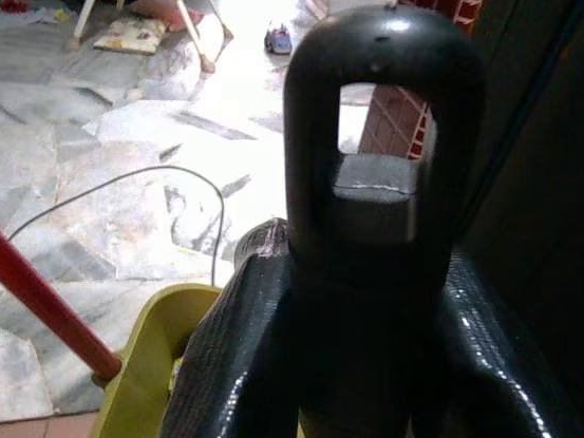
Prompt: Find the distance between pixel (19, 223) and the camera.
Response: Approx. 1.131 meters

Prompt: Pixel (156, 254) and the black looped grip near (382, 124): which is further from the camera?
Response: Pixel (156, 254)

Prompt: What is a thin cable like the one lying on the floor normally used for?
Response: A cable like that is normally used to carry electrical power or signals.

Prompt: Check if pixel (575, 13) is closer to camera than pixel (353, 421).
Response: No

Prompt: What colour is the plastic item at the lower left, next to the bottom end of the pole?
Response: It is a yellowish green.

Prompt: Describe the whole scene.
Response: A large, glossy black object with a looped top fills much of the foreground, above a floor of mottled grey and white stone. A pole slants in from the left beside a plastic item, and a thin dark line curves across the floor. In the background there are light-coloured furniture legs, some small objects and a patterned reddish-brown surface, with a dark area on the right.

